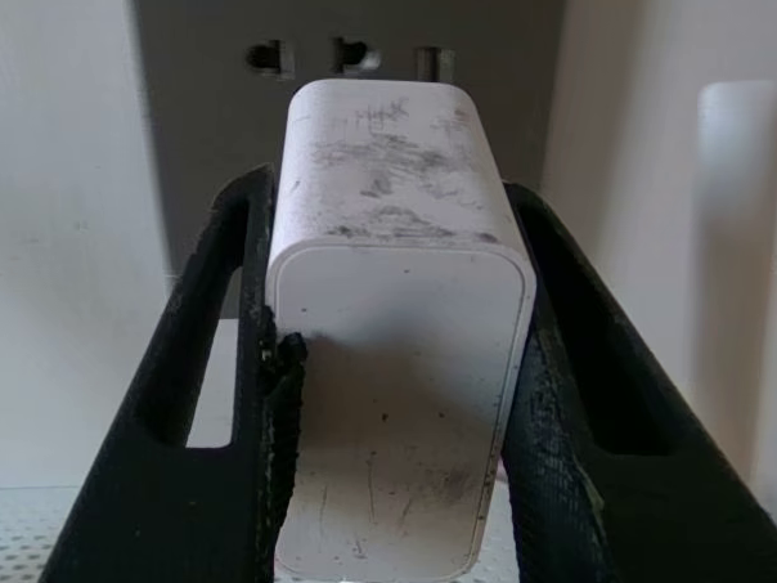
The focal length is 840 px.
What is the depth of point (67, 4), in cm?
17.0
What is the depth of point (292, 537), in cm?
10.8
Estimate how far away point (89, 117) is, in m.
0.18
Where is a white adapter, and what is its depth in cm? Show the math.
Location: (400, 273)
Opposite edges: (278, 326), (525, 338)
Span in pixels = √((525 - 278)² + (338 - 326)²) = 247 px
True span ≈ 2.8 cm
Distance = focal length × true span / span in pixels = 840 × 2.8 / 247 = 9.5 cm
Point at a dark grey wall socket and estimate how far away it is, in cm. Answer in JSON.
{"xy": [269, 16], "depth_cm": 16.6}
